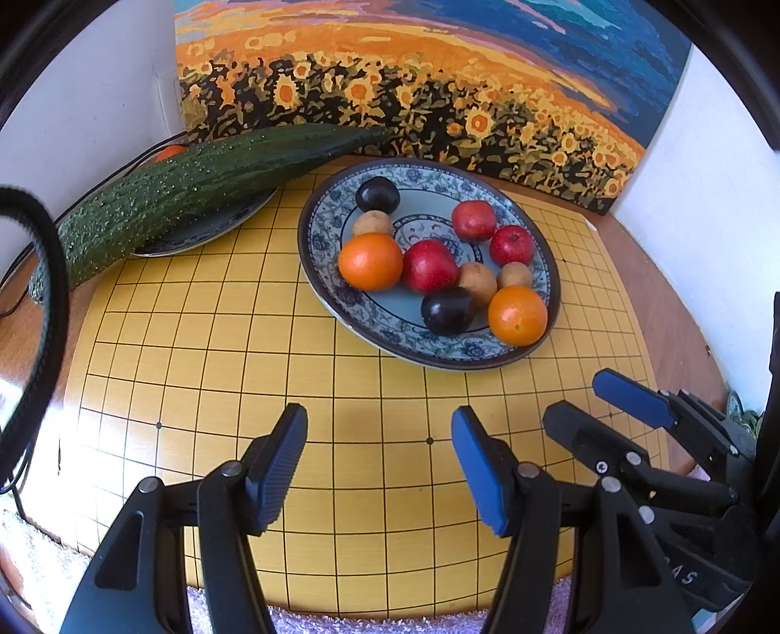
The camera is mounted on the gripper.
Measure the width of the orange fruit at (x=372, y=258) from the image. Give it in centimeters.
My estimate is 3.2 centimeters.

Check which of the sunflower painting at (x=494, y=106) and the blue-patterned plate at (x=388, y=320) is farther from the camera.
The sunflower painting is further.

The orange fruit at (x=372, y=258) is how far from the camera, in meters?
0.141 meters from the camera.

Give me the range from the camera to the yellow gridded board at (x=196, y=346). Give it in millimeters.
About 143 millimeters.

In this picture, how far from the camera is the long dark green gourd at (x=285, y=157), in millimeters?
157 millimeters, roughly.

